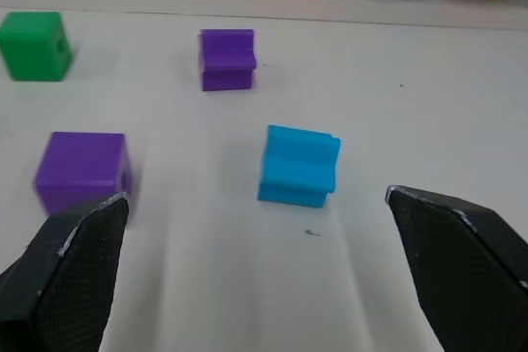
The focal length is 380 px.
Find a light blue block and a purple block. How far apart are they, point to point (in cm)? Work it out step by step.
Light blue block: pixel (298, 166), depth ≈ 16.1 cm
Purple block: pixel (82, 170), depth ≈ 14.1 cm
Offset across the image ≈ 8.4 cm
Depth offset = 16.1 − 14.1 = 2.0 cm
Straight-line distance = √(offset across the image² + depth offset²) = √(8.4² + 2.0²) = 8.6 cm
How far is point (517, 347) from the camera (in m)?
0.062
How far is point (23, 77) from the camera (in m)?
0.231
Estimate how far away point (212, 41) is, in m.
0.219
